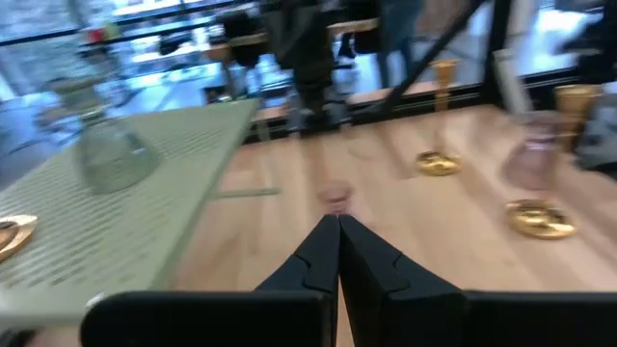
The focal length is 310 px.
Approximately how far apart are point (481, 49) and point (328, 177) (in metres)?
0.413

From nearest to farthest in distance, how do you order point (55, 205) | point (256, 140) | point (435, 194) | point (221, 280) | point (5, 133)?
point (55, 205) → point (221, 280) → point (435, 194) → point (256, 140) → point (5, 133)

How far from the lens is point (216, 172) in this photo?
28.3 centimetres

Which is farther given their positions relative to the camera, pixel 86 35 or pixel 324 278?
pixel 86 35

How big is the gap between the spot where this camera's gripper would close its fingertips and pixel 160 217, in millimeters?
180

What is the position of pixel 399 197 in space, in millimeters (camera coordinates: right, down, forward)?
(129, 30, 455)

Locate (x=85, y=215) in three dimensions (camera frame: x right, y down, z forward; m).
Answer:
(-0.188, 0.033, 0.258)

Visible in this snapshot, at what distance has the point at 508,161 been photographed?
1.483ft

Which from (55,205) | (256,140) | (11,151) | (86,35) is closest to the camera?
(55,205)

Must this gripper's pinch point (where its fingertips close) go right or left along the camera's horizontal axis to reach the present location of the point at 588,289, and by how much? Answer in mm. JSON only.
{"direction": "right", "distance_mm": 256}

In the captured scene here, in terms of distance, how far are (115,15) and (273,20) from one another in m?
4.492

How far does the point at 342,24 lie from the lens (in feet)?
1.124

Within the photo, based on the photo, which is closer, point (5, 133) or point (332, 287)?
point (332, 287)

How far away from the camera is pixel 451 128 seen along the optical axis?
60.1cm

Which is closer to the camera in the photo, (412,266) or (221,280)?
(412,266)

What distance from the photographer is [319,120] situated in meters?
0.667

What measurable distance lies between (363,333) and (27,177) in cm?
42.1

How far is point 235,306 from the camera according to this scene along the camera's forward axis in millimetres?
35

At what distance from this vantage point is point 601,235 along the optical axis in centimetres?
34.5

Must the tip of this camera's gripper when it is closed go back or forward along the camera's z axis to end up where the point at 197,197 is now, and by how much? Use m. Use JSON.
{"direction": "forward", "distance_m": 0.143}

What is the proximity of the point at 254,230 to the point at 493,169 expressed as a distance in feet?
1.218

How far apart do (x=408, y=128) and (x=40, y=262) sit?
1.924 ft

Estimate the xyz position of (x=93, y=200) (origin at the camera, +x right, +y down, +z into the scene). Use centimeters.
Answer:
(-19.6, 2.1, 27.8)

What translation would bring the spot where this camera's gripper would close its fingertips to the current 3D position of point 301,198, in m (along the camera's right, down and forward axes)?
(-0.025, 0.015, 0.381)

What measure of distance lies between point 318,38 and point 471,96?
470 mm

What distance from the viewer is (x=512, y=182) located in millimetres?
442

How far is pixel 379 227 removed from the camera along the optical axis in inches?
16.08
